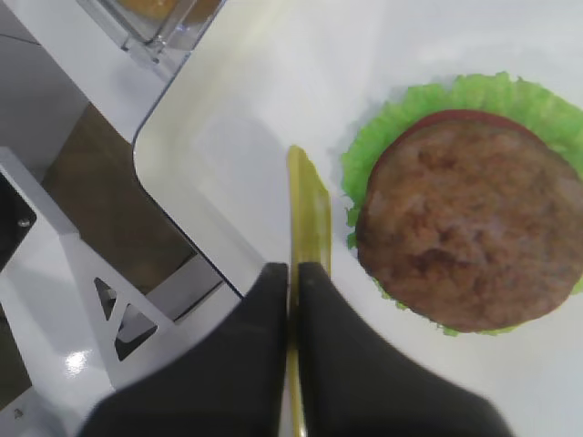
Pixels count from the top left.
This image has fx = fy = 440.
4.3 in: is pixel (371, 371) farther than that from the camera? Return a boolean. False
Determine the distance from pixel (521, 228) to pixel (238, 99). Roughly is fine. ~17 cm.
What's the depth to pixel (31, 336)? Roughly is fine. ~46 cm.
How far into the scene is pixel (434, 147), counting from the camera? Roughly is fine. ~18 cm.
